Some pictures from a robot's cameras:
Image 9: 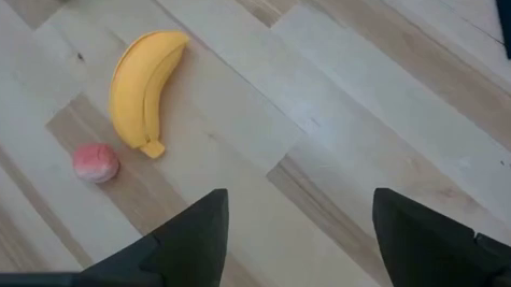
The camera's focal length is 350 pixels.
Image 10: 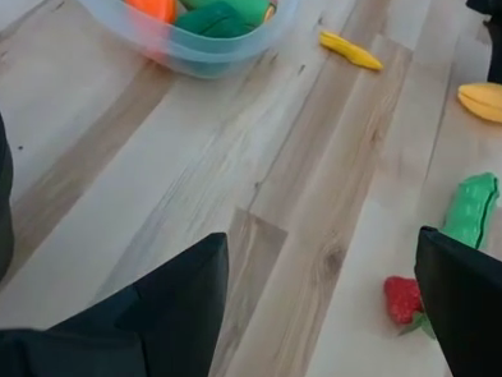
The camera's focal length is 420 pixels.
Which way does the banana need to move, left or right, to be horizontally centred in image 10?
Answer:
Left
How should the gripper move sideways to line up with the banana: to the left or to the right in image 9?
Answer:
Left
